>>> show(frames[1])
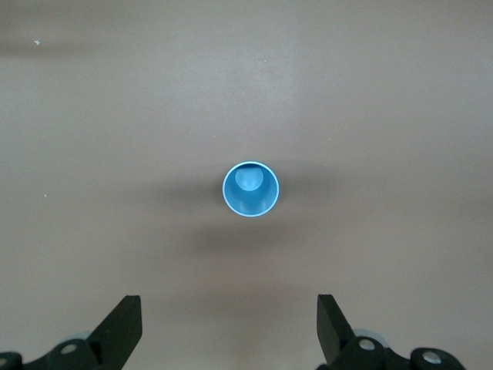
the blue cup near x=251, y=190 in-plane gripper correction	1 cm right / 3 cm up
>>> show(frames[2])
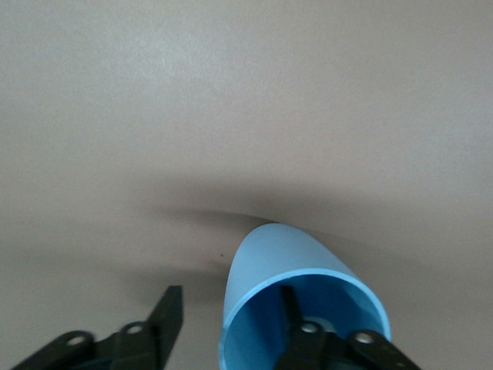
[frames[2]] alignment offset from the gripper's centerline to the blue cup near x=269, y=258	2 cm right / 3 cm up
